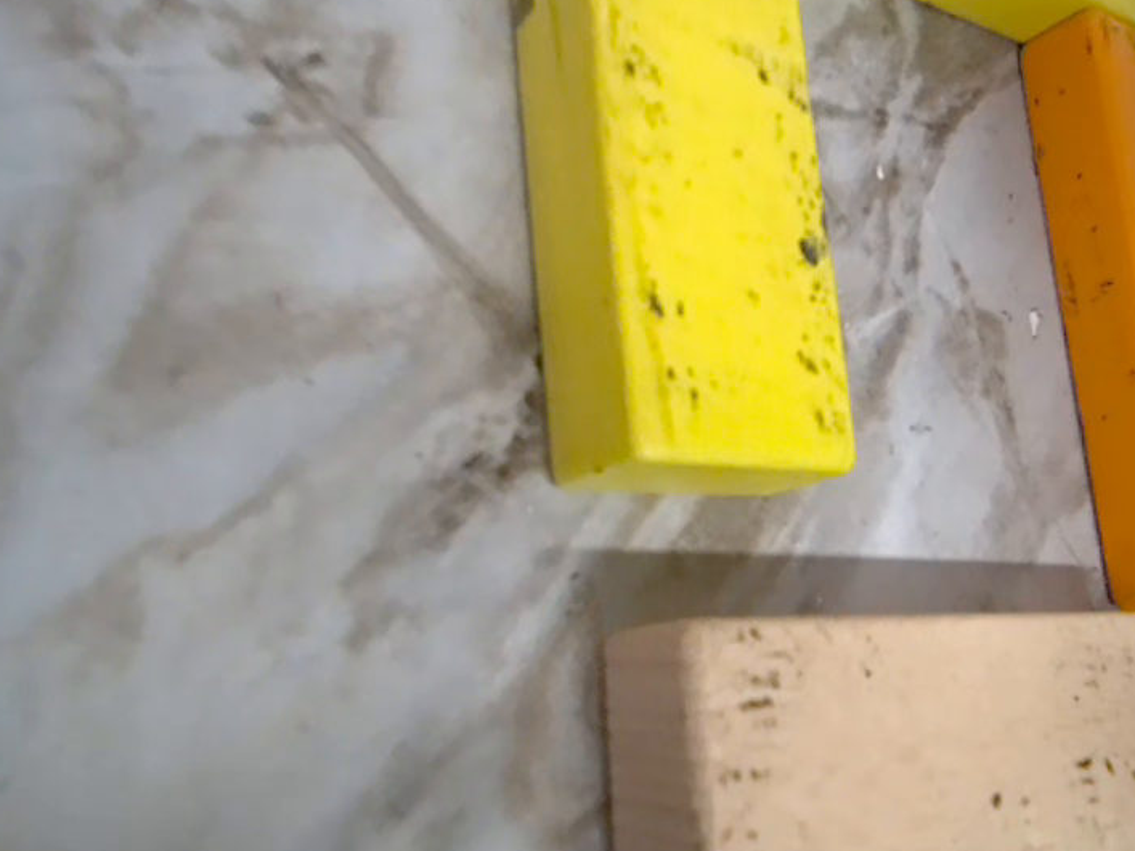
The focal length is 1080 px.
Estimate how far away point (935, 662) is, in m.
0.113
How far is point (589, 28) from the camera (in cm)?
10.1
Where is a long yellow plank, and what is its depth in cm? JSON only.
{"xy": [657, 40], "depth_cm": 10.5}
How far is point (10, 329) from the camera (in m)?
0.078
